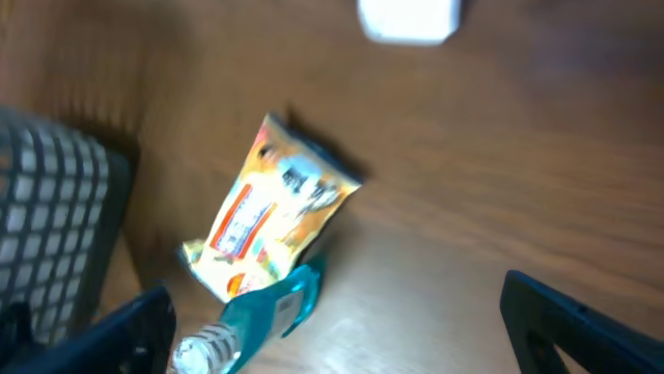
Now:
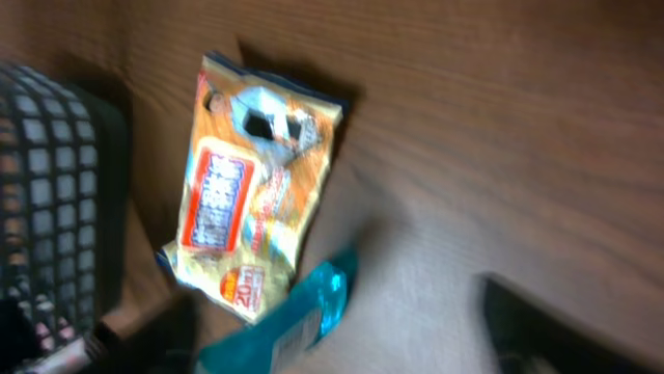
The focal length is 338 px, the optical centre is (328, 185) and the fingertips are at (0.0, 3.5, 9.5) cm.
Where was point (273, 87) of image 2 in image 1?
[315, 157]
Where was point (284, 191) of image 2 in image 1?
[294, 226]
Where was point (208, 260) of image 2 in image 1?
[224, 262]
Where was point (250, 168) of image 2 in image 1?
[275, 205]
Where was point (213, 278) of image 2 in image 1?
[223, 278]
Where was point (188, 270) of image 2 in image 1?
[205, 267]
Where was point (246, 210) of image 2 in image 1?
[260, 232]
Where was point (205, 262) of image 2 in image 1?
[222, 263]
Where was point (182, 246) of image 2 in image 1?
[207, 247]
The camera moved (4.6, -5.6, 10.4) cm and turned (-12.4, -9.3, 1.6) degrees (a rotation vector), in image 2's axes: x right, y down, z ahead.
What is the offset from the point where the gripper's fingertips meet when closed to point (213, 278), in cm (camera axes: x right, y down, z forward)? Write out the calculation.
Same point in image 1: (223, 278)
Lens distortion: small
With the camera's turn undone = (223, 278) rotated by (12.4, 9.3, -1.6) degrees = (285, 203)
Disparity in y = 203 - 278 = -75 px
Pixels from centre = 203 - 185 = 18 px
Depth = (focal length * move down - pixels from centre * move ahead) / disparity = (338 * (-5.6) - 18 * 10.4) / (-75) = (-1892.8 - 187.2) / (-75) = -2080 / (-75) = 27.7 cm
Right of the camera = (x - centre x) * depth / focal length = (213 - 328) * 27.7 / 338 = -9.4 cm
Down from the camera = (y - centre y) * depth / focal length = (278 - 185) * 27.7 / 338 = 7.6 cm
From the fingertips = (right, down, depth) - fingertips = (-9.4, 7.6, 27.7) - (0.0, 3.5, 9.5) = (-9.4, 4.1, 18.2) cm
Between the fingers? no
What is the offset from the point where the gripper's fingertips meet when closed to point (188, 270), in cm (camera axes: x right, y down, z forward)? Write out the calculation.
Same point in image 1: (205, 267)
Lens distortion: small
With the camera's turn undone = (205, 267) rotated by (12.4, 9.3, -1.6) degrees = (268, 193)
Disparity in x = 268 - 188 = 80 px
Pixels from centre = 268 - 328 = -60 px
Depth = (focal length * move right - pixels from centre * move ahead) / disparity = (338 * 4.6 - (-60) * 10.4) / 80 = (1554.8 - (-624)) / 80 = 2178.8 / 80 = 27.2 cm
Right of the camera: about -11.4 cm
Down from the camera: about 6.9 cm
From the fingertips = (right, down, depth) - fingertips = (-11.4, 6.9, 27.2) - (0.0, 3.5, 9.5) = (-11.4, 3.4, 17.7) cm
Between the fingers? no
